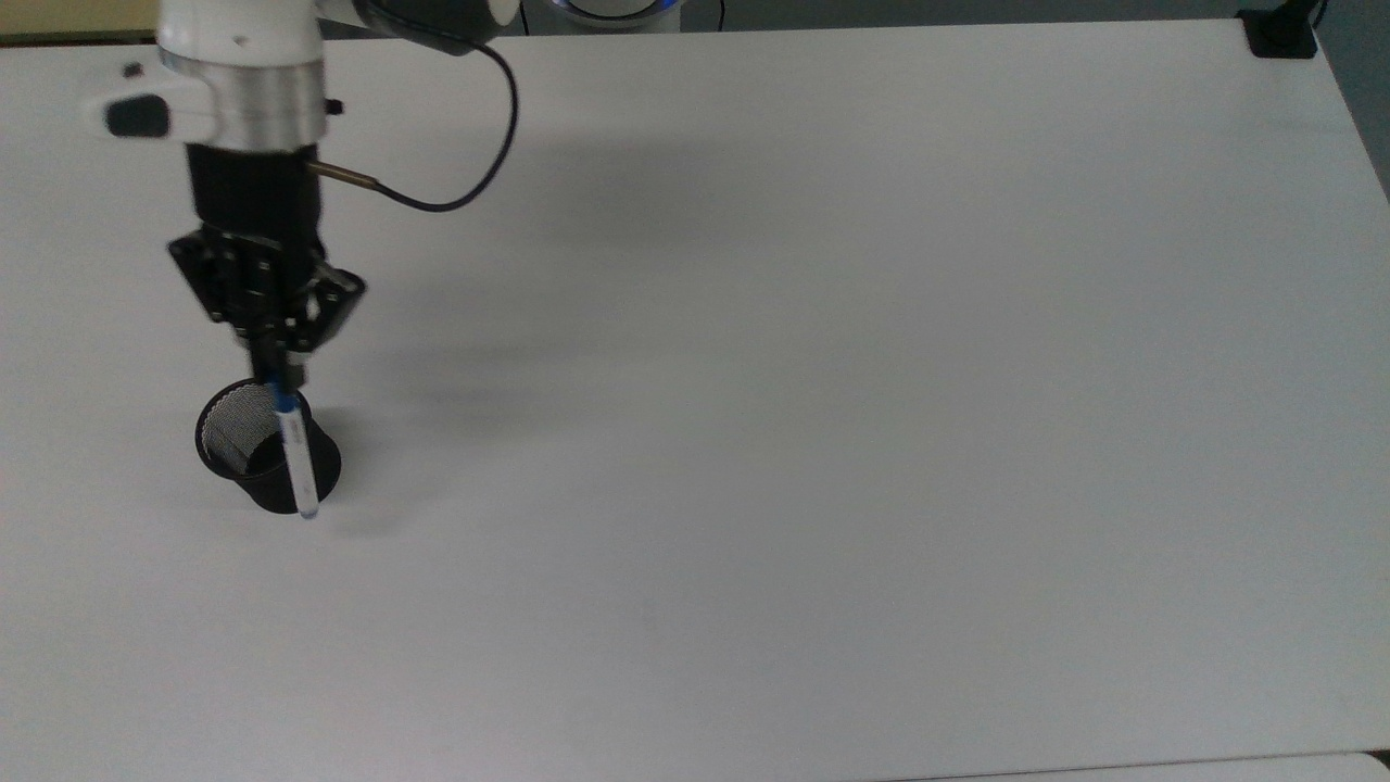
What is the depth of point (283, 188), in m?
0.57
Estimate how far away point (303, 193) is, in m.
0.59
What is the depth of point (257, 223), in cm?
57.5
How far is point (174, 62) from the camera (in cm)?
52.4
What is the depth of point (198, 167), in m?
0.56
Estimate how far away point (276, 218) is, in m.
0.58
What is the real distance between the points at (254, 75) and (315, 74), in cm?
3.7
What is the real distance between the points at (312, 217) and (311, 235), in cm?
1.1
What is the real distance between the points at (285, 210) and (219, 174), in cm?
3.9
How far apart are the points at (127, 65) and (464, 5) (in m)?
0.19
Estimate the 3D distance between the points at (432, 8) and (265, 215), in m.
0.16
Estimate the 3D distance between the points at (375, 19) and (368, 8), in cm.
0.9
